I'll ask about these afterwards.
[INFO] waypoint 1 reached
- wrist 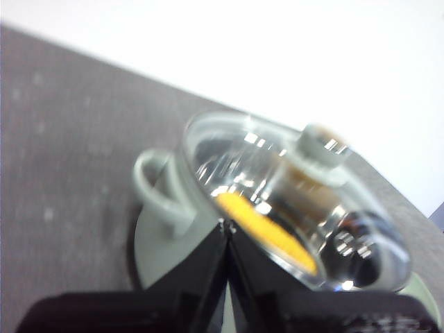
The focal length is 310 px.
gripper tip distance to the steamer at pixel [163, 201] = 102 millimetres
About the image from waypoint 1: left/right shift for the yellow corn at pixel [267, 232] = right 39 millimetres
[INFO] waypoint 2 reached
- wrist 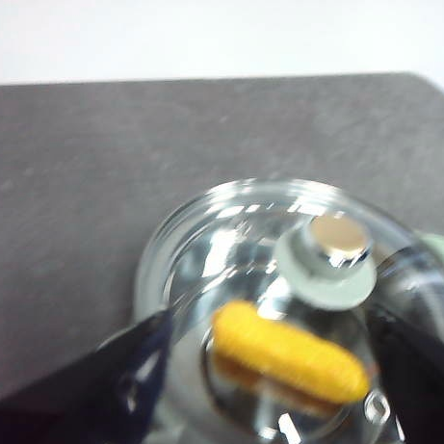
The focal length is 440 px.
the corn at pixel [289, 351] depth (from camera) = 331 millimetres
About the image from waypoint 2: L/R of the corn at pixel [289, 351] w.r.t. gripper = right
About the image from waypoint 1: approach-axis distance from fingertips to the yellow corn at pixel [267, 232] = 152 millimetres
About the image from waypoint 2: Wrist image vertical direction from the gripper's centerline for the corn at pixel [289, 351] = down
